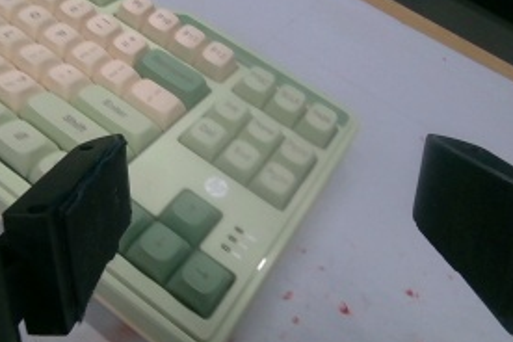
**Question:** Can I get the width of one of the arrow keys (cm)?
**Answer:** 1.6

